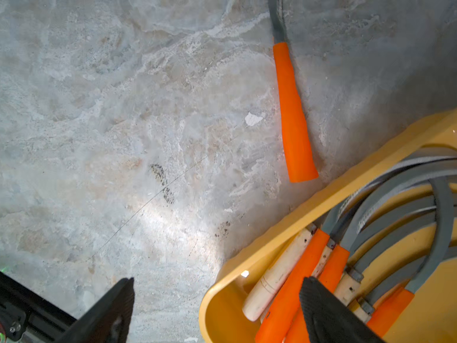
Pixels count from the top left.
1. Versus the yellow tray @ (445, 322), is the orange handle @ (297, 148) further right or further left in the image?
left
2. Is the orange-handled sickle @ (386, 315) within 0.1 m of the gripper's fingertips by straight-line distance? Answer yes or no.
no
3. Quick question: up or down in the image to get the gripper closer to the yellow tray @ (445, 322)?
down
4. Direction in the image for moving the orange handle @ (297, 148) to the orange-handled sickle @ (386, 315)? Answer up or down.
down
